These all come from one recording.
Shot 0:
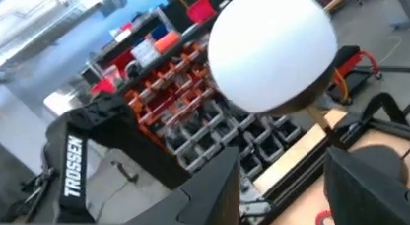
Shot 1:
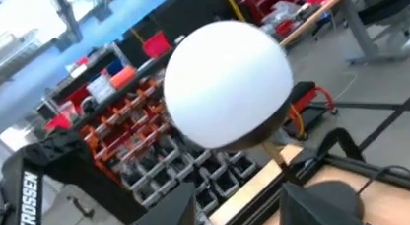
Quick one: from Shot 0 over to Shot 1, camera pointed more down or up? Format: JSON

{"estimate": "up"}

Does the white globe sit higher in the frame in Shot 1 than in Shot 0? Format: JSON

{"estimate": "no"}

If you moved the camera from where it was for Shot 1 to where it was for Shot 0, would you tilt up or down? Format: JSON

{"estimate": "down"}

